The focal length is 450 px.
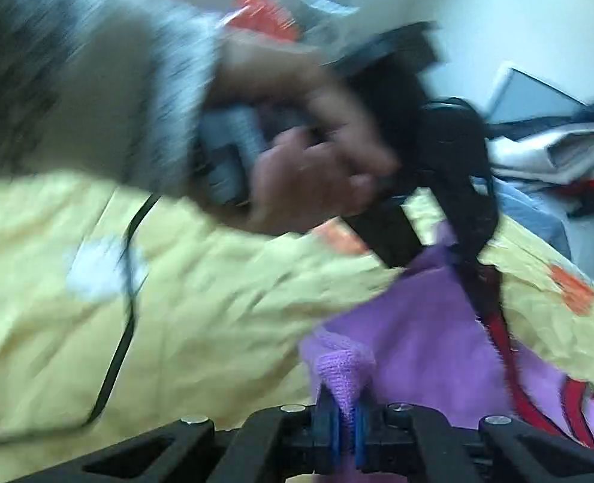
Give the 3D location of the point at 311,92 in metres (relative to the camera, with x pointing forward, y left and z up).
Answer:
(0.203, -0.006, 0.070)

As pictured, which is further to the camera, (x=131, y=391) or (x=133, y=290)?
(x=133, y=290)

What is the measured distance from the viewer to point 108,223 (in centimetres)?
33.2

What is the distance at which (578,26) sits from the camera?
1964 mm

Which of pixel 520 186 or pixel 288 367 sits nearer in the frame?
pixel 288 367

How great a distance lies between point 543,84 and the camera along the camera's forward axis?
7.065ft

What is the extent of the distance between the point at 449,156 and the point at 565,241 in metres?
0.87

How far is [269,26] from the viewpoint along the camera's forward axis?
144.6 centimetres

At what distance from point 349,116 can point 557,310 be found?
0.41m

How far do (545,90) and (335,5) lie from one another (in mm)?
1286

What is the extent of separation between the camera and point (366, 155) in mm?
208

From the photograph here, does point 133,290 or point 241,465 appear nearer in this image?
point 241,465

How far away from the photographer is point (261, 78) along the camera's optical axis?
0.628 ft

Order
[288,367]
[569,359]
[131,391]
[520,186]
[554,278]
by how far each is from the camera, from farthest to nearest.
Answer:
[520,186] > [554,278] > [569,359] > [288,367] > [131,391]

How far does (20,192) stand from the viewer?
0.32 meters

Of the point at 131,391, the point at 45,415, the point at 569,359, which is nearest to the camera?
the point at 45,415

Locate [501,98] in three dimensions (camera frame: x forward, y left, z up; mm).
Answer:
(2368, -1180, 874)

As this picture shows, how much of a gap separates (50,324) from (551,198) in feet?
6.46

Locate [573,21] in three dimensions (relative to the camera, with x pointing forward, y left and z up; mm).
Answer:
(1984, -1512, 1307)

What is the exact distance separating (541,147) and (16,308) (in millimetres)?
1818

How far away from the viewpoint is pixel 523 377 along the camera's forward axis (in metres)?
0.31

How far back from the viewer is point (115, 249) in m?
0.31
